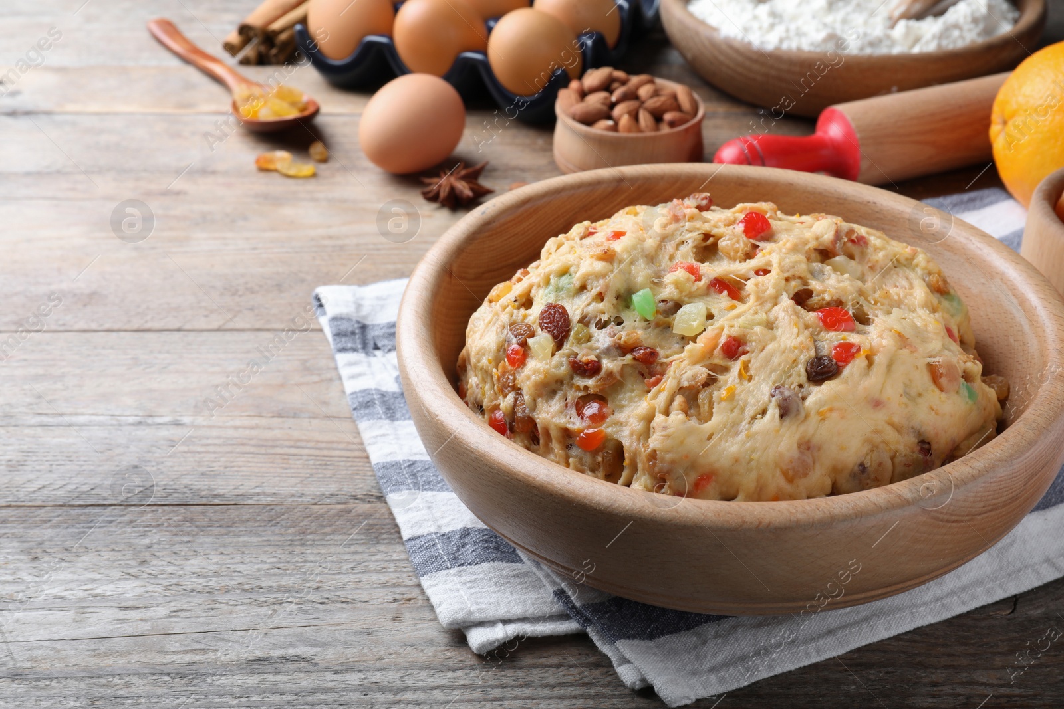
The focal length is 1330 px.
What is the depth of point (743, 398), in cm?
47.8
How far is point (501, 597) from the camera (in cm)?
51.0
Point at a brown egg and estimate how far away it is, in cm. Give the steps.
Location: (412, 123)
Endpoints: (365, 153), (457, 94)
Apparent size = √((457 − 365)² + (153 − 94)²) = 109 px
Actual size ≈ 6.0 cm
Depth = focal length × actual size ÷ apparent size = 1330 × 6.0 ÷ 109 = 73.2 cm
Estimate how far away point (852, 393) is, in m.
0.476
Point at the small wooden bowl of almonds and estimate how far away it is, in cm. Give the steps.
Location: (626, 121)
Endpoints: (554, 125), (701, 120)
Apparent size = √((701 − 554)² + (125 − 120)²) = 147 px
Actual size ≈ 7.9 cm
Depth = focal length × actual size ÷ apparent size = 1330 × 7.9 ÷ 147 = 71.5 cm
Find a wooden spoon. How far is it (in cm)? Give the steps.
Location: (225, 78)
Endpoints: (148, 22), (292, 124)
Apparent size = √((292 − 148)² + (124 − 22)²) = 176 px
Actual size ≈ 11.3 cm
Depth = focal length × actual size ÷ apparent size = 1330 × 11.3 ÷ 176 = 85.4 cm
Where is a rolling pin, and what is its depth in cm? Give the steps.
Location: (886, 135)
Endpoints: (713, 161), (989, 118)
Apparent size = √((989 − 713)² + (161 − 118)²) = 279 px
Actual size ≈ 14.9 cm
Depth = focal length × actual size ÷ apparent size = 1330 × 14.9 ÷ 279 = 71.0 cm
